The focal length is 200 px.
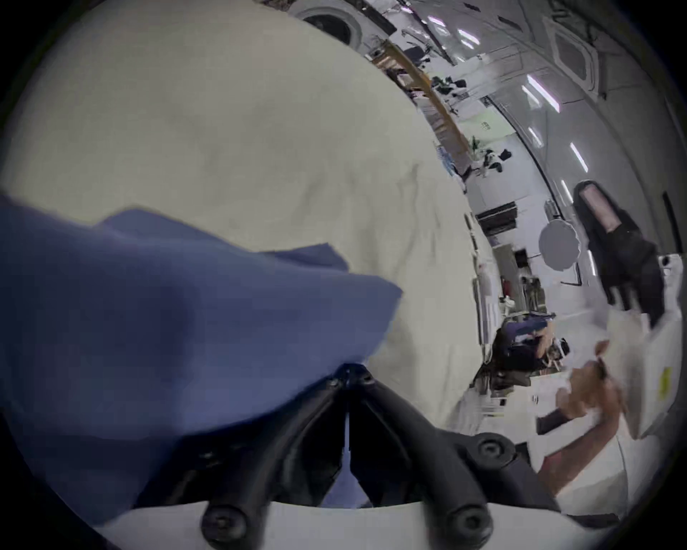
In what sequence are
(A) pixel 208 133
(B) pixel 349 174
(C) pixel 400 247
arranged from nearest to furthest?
(A) pixel 208 133, (B) pixel 349 174, (C) pixel 400 247

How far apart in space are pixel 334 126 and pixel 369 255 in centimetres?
15.2

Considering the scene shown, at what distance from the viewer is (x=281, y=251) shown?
12.1cm

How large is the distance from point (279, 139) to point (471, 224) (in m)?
0.72

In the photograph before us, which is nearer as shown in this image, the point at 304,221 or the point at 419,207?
the point at 304,221

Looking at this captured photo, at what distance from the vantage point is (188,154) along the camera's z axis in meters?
0.08

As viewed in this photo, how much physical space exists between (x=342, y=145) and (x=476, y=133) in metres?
5.59

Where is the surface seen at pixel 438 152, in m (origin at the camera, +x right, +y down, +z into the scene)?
(0.361, -0.471, 0.637)

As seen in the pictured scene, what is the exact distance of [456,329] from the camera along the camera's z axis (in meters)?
0.30

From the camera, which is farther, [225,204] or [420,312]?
[420,312]

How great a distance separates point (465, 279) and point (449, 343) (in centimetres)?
19.4

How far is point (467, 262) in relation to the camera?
1.449 feet

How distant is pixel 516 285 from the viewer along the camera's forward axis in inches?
100.73

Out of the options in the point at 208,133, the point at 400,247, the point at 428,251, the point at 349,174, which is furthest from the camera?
the point at 428,251

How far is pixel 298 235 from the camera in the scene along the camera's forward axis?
0.427 ft

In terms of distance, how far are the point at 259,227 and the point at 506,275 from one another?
12.309 feet

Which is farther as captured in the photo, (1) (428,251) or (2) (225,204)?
(1) (428,251)

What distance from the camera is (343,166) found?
181 mm

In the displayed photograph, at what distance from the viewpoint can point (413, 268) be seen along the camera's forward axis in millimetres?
231

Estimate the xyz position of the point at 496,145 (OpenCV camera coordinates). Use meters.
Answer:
(3.426, -2.924, 3.119)

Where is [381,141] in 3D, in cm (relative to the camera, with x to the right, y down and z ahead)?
(5.7, -20.4, 26.5)

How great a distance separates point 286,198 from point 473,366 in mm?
442

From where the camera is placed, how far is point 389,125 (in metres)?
0.32
